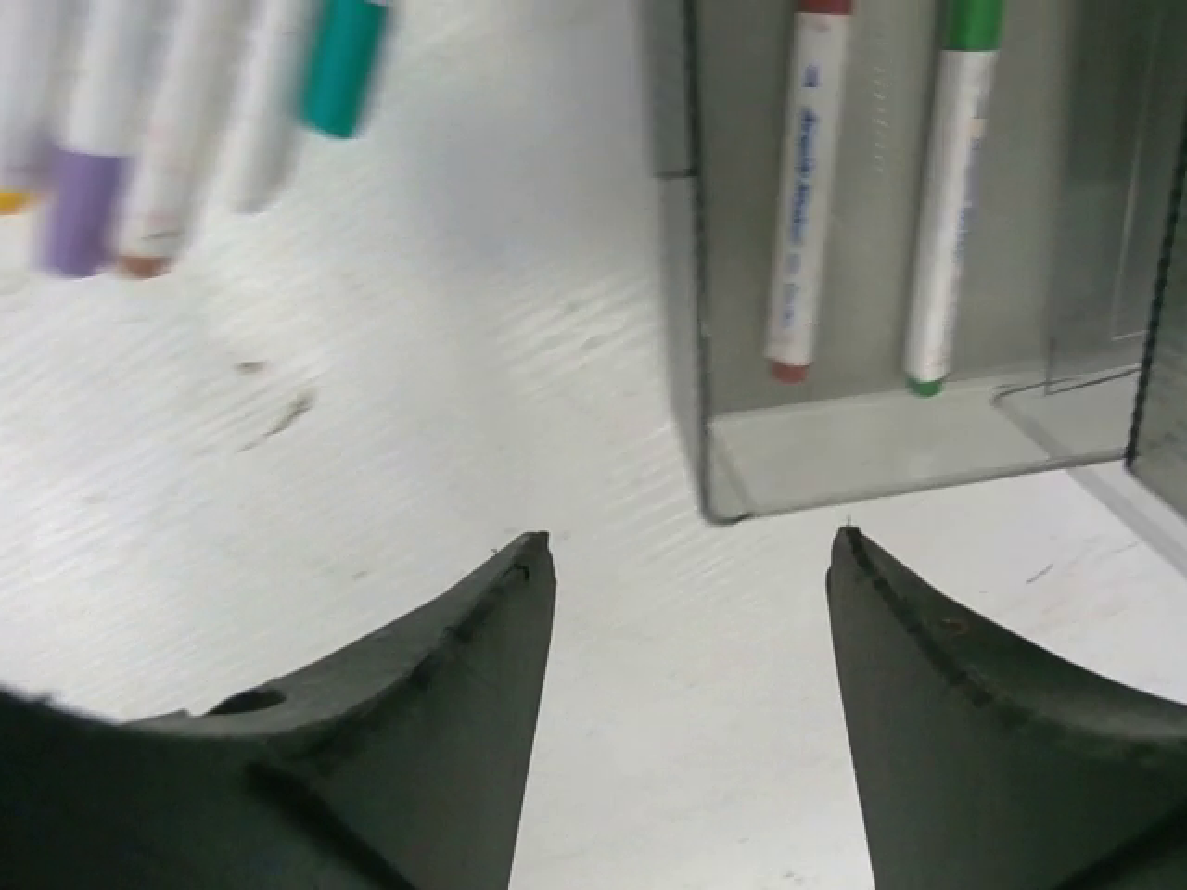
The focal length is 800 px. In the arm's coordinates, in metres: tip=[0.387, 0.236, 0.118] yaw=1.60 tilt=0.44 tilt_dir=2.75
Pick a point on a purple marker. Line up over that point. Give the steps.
Purple marker: pixel (88, 190)
Where the gripper would land: (634, 365)
Error right in the picture ≈ -0.120 m
Error up in the picture ≈ 0.056 m
Picture right, in the arm's axes = (cos(yaw), sin(yaw)) = (cos(1.60), sin(1.60)) = (-0.029, 1.000)
Picture up, in the arm's axes = (-sin(yaw), cos(yaw)) = (-1.000, -0.029)
Move = error right × picture right + error up × picture up = -0.120 × (-0.029, 1.000) + 0.056 × (-1.000, -0.029) = (-0.053, -0.122) m
New position = tip + move = (0.387, 0.236) + (-0.053, -0.122) = (0.334, 0.114) m
Distance to move = √((-0.053)² + (-0.122)²) = 0.133 m
Lined up to begin with (within 0.02 m)? 0.133 ≥ 0.02, so no
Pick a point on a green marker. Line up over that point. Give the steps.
Green marker: pixel (351, 38)
Where the gripper would land: (634, 365)
Error right in the picture ≈ -0.060 m
Error up in the picture ≈ 0.085 m
Picture right, in the arm's axes = (cos(yaw), sin(yaw)) = (cos(1.60), sin(1.60)) = (-0.029, 1.000)
Picture up, in the arm's axes = (-sin(yaw), cos(yaw)) = (-1.000, -0.029)
Move = error right × picture right + error up × picture up = -0.060 × (-0.029, 1.000) + 0.085 × (-1.000, -0.029) = (-0.083, -0.062) m
New position = tip + move = (0.387, 0.236) + (-0.083, -0.062) = (0.304, 0.174) m
Distance to move = √((-0.083)² + (-0.062)²) = 0.104 m
Lined up to begin with (within 0.02 m)? 0.104 ≥ 0.02, so no
